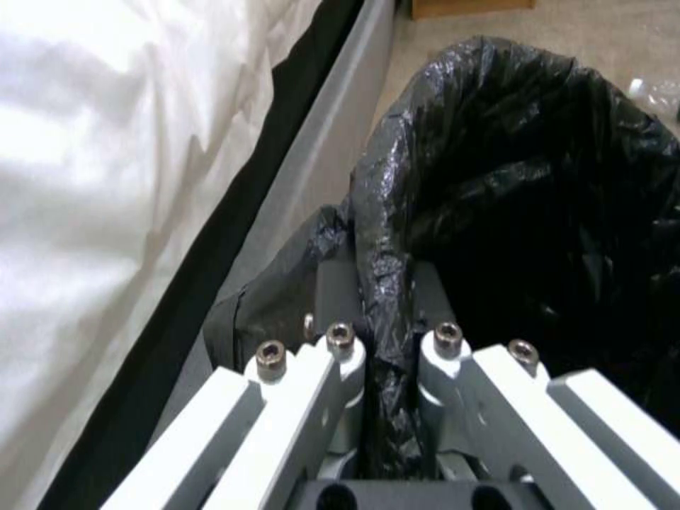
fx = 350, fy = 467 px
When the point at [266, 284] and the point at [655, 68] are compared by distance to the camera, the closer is the point at [266, 284].
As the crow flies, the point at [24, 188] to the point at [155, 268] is 4 in.
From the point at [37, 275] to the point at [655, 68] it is 47 in.
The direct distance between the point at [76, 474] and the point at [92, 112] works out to 8 in.
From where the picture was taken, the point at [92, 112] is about 9 in away.
